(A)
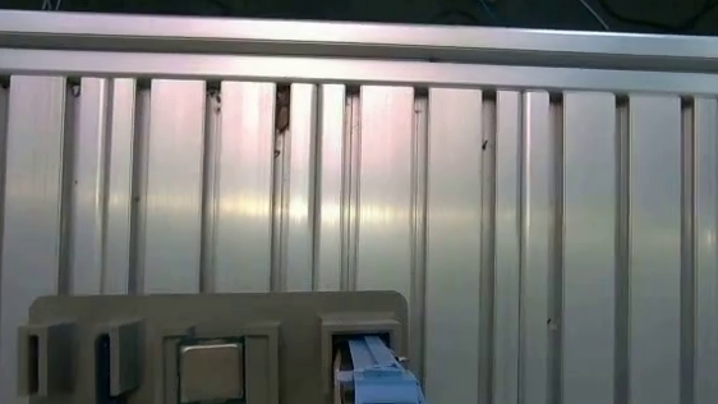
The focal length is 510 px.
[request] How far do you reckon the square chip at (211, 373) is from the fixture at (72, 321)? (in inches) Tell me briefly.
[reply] Just about 3.3 in.
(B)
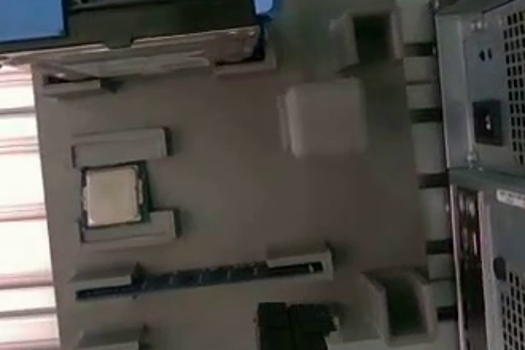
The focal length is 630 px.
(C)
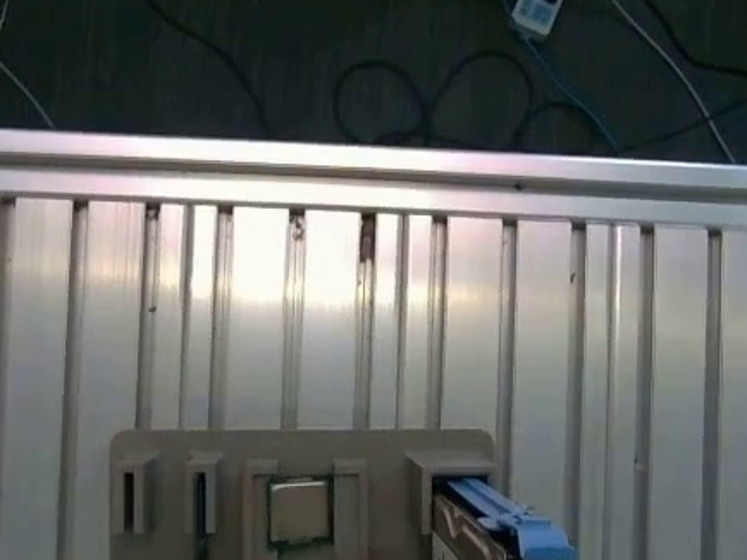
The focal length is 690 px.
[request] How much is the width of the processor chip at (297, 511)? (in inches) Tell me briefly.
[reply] Somewhere near 1.3 in.
